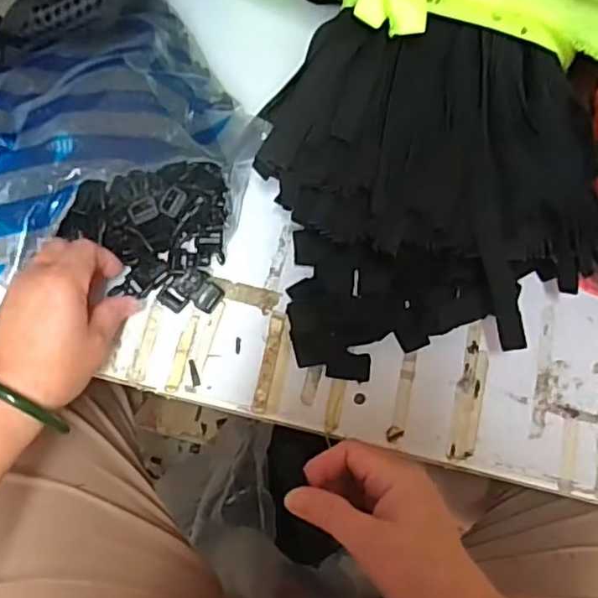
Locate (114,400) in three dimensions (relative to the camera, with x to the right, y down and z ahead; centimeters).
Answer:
(-18.2, 10.2, 59.9)

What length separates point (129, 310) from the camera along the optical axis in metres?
0.433

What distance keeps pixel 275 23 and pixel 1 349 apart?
1.159ft

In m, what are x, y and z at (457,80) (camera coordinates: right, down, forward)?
(0.098, -0.134, 0.406)

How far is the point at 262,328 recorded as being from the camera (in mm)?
453

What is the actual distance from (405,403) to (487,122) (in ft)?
0.630

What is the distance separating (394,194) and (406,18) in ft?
0.332

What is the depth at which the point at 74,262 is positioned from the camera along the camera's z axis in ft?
1.257

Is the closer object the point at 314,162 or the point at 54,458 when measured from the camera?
the point at 314,162

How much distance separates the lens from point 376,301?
1.500 feet

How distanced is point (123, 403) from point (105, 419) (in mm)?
60

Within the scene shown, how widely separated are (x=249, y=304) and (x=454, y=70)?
0.205 metres

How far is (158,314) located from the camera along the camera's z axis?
0.452 m

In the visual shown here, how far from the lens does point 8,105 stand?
0.430 m

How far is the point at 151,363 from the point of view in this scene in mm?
441

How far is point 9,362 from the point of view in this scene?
13.82 inches

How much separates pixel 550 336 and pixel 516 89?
0.568 ft

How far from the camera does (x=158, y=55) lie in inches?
18.19

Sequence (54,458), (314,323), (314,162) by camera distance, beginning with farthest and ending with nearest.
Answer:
1. (54,458)
2. (314,323)
3. (314,162)

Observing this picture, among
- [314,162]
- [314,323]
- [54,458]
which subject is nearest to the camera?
[314,162]

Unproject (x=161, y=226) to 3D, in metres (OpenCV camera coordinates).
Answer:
(-0.101, -0.051, 0.457)

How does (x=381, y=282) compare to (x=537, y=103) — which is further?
(x=381, y=282)

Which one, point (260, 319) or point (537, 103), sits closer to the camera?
point (537, 103)
